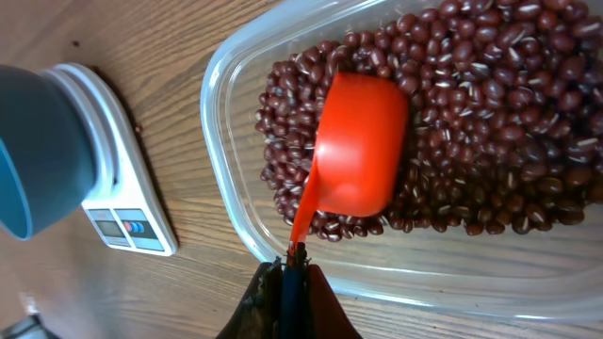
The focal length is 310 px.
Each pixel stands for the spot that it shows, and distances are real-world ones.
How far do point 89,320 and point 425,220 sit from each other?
74.9 cm

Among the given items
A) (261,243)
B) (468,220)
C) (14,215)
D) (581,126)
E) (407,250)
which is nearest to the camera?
(581,126)

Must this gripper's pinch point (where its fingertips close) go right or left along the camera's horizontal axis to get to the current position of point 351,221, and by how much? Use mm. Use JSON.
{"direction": "right", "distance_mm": 25}

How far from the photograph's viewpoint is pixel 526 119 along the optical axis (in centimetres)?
10.6

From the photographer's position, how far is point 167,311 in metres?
0.410

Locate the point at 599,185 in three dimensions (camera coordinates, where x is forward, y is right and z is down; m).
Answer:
(0.100, 0.100, 0.006)

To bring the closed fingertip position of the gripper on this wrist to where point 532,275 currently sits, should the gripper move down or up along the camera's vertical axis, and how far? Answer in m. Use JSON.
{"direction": "down", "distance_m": 0.021}

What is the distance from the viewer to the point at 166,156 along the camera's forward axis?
297 mm

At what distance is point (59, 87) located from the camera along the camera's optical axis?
277mm

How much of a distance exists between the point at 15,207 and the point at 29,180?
13.0 centimetres

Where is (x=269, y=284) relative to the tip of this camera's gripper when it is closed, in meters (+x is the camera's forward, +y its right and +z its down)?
(-0.021, -0.007, -0.007)

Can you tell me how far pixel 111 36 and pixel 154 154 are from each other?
0.383 ft

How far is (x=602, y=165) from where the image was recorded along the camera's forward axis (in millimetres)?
100

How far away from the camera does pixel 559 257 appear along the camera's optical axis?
14.8 cm

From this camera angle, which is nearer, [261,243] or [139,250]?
[261,243]

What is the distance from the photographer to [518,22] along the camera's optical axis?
0.100 m

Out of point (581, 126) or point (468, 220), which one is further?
point (468, 220)

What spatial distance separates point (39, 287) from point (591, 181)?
3.473ft

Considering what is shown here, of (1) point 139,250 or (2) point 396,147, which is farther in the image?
(1) point 139,250

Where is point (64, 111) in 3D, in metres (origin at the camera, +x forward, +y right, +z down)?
(0.265, -0.205, -0.049)

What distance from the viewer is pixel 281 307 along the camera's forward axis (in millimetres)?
68

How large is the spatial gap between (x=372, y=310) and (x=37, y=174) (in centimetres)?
27.9

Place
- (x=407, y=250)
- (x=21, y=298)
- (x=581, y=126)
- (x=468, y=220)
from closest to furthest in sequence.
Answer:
(x=581, y=126) → (x=468, y=220) → (x=407, y=250) → (x=21, y=298)

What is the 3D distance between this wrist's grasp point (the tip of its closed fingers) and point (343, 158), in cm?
4.6

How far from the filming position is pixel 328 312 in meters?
0.063

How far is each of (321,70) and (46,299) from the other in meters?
0.987

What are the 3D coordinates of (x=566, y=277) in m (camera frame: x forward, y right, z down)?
(0.148, 0.131, 0.054)
